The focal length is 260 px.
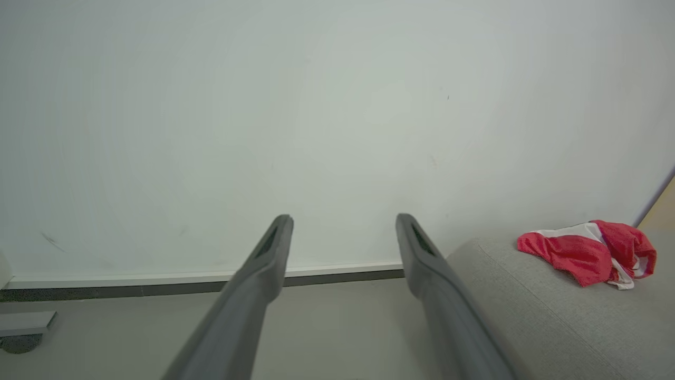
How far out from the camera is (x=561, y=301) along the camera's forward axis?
1.397 ft

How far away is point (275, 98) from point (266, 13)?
149mm

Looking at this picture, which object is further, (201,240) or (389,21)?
(201,240)

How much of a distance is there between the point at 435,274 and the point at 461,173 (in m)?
0.78

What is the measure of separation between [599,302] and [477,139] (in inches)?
18.48

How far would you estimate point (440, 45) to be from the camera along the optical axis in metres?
0.57

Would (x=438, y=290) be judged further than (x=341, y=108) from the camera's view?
No

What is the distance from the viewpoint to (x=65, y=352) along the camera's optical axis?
501 mm

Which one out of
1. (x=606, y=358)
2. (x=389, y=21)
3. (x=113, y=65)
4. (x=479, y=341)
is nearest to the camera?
(x=479, y=341)

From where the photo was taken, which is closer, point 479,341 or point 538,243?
point 479,341

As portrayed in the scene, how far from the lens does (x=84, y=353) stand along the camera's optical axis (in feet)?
1.67

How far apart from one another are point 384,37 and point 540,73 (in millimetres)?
474

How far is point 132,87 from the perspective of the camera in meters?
0.46

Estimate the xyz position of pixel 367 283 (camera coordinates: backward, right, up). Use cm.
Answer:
(-86.6, 10.3, -27.3)

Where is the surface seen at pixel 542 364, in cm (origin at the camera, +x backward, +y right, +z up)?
(-39.6, 33.1, -26.3)

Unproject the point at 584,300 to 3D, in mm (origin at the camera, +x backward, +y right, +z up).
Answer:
(-420, 423, -169)

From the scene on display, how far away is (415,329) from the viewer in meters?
0.74

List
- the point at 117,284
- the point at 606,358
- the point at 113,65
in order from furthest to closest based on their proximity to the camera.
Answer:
1. the point at 117,284
2. the point at 113,65
3. the point at 606,358

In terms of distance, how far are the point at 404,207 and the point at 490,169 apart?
0.985 feet

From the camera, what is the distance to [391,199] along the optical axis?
0.74 meters

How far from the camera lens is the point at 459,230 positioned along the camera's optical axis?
0.89 m

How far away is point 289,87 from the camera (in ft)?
1.74

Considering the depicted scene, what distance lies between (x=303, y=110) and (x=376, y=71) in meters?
0.18
